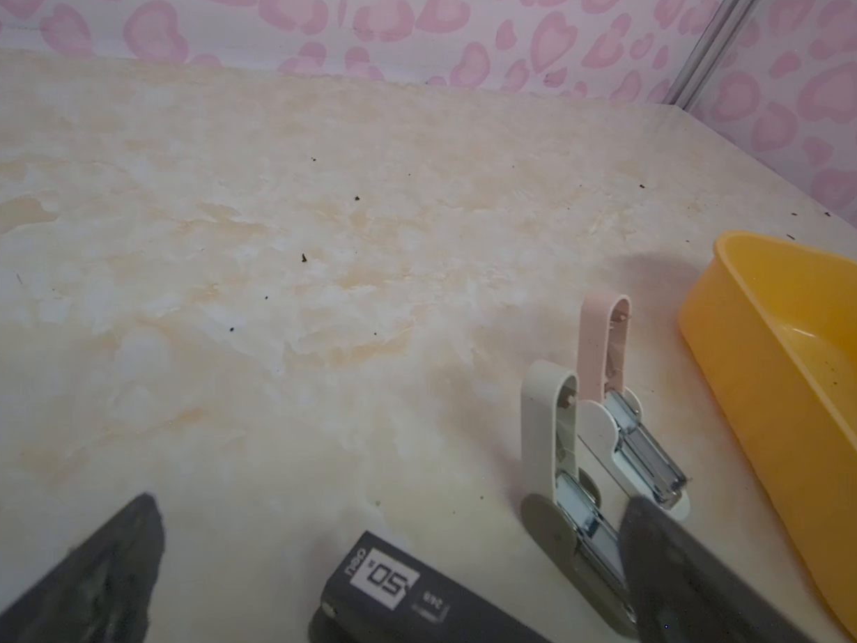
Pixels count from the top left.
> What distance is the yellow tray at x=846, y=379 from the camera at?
35 cm
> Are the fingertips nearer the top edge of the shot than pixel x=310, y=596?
Yes
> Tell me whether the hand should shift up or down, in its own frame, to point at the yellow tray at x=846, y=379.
Down
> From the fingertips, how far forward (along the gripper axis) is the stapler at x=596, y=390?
13 cm
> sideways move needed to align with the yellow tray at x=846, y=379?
Right by 35 cm
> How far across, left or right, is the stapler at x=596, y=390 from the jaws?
Right by 11 cm
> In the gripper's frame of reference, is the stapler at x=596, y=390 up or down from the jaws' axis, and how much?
Down by 8 cm
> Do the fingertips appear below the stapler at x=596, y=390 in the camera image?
Yes
